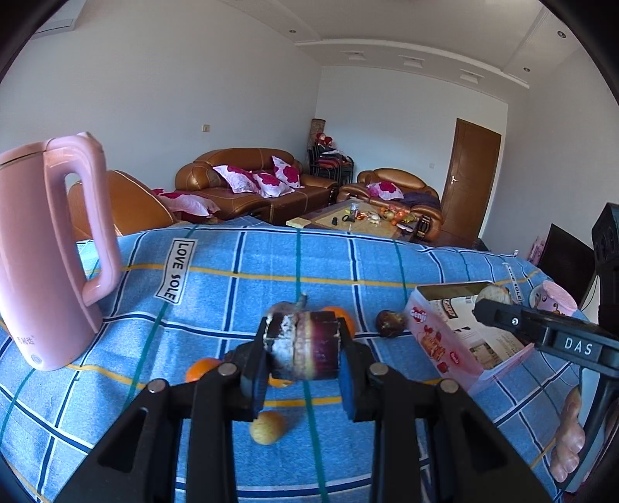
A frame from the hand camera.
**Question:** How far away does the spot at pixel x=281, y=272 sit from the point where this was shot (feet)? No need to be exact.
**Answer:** 1 ft.

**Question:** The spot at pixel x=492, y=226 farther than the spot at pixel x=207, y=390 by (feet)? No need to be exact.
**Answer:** 10 ft.

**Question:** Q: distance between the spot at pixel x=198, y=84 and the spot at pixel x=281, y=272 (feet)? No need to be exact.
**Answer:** 9 ft.

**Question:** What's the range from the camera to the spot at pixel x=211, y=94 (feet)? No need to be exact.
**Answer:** 6 ft.

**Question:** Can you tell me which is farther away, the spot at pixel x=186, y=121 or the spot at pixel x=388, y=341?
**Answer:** The spot at pixel x=186, y=121.

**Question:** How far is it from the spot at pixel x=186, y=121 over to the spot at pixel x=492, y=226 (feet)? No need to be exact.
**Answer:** 15 ft.

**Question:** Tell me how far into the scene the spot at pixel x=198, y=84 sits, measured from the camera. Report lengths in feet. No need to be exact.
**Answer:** 6 ft.

